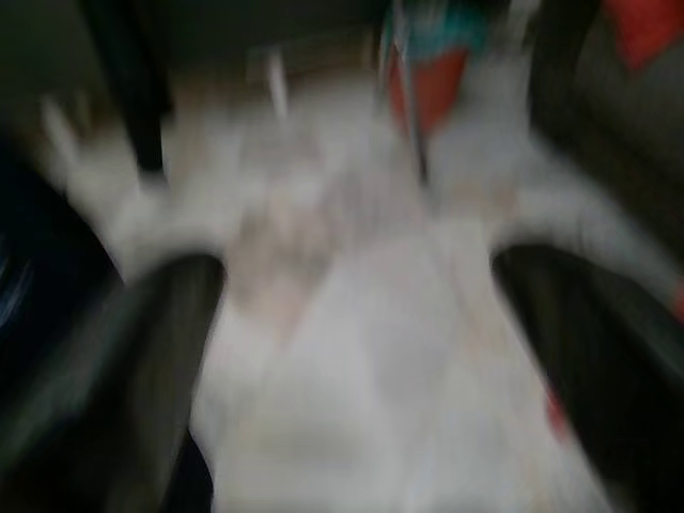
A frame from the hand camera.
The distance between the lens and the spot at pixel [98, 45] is 84 centimeters.
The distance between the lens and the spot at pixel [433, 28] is 101 centimeters.
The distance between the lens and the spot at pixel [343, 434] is 75 centimeters.
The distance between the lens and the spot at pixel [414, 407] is 76 centimeters.
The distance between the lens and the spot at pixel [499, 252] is 10 centimeters.
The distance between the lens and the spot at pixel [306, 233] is 100 centimeters.
